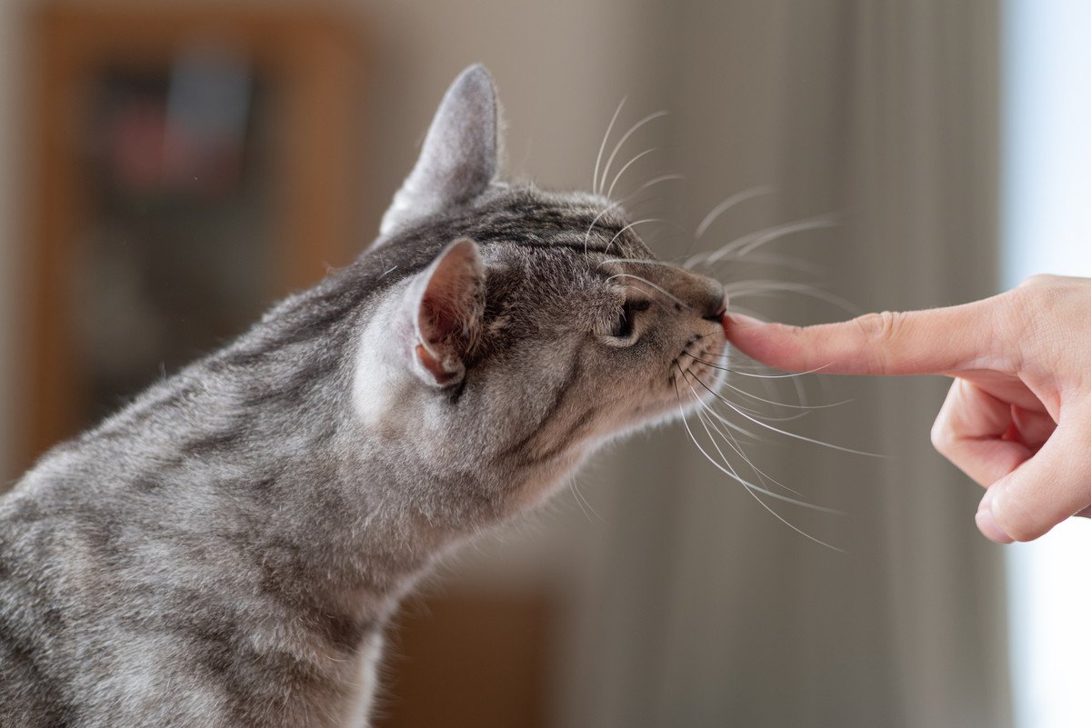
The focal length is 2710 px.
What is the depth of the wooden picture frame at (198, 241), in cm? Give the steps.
Edge pixels: (47, 0), (47, 448)
True size ≈ 22.7 cm
Apparent size = 448 − 0 = 448 px
Distance from the camera = focal length × true size ÷ apparent size = 2710 × 22.7 ÷ 448 = 137.3 cm
